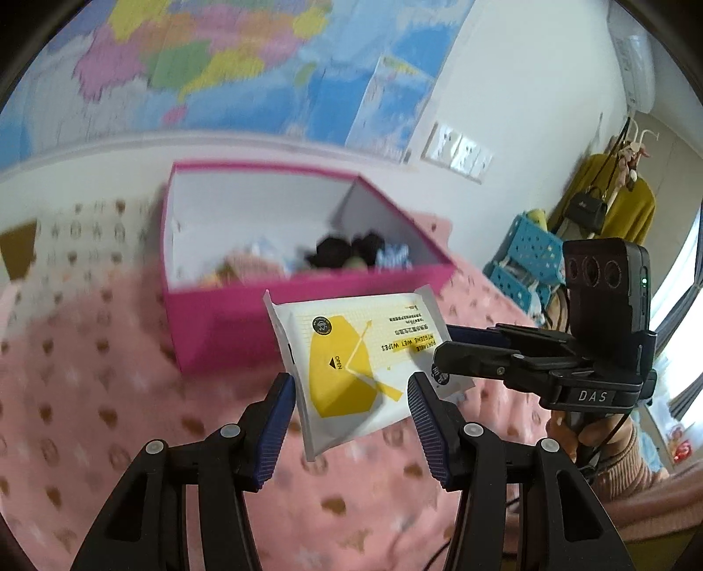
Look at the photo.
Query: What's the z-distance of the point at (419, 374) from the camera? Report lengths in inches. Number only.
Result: 4.4
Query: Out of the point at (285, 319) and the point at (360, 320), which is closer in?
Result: point at (285, 319)
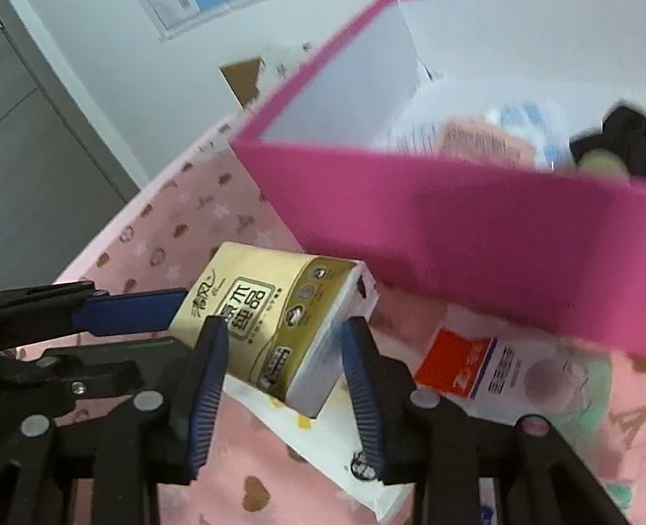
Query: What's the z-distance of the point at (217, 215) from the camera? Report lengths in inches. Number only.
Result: 13.8
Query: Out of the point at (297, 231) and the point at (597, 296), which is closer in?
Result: point at (597, 296)
